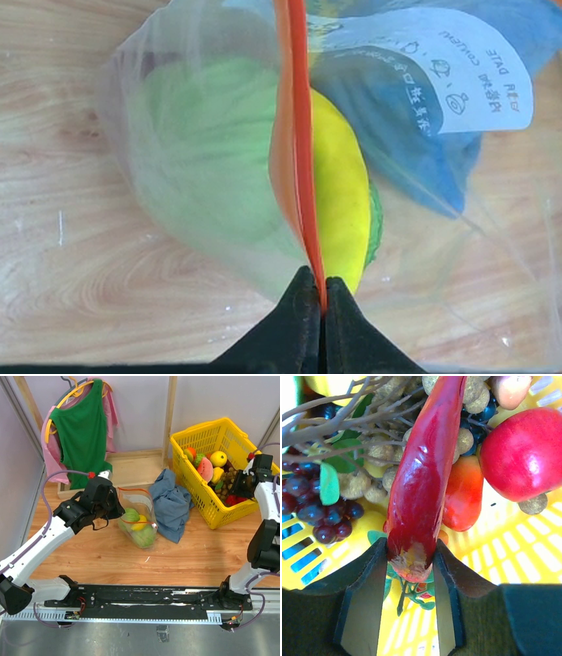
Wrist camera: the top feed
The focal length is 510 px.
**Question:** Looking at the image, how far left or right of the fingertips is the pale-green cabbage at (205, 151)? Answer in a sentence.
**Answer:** Taken left-right from the claw, the pale-green cabbage at (205, 151) is located 5.4 cm left.

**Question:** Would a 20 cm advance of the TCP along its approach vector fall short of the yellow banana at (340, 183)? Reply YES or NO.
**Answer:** NO

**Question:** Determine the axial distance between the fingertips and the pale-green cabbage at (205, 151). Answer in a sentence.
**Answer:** Looking down the gripper's axis, the fingertips are behind the pale-green cabbage at (205, 151) by 8.6 cm.

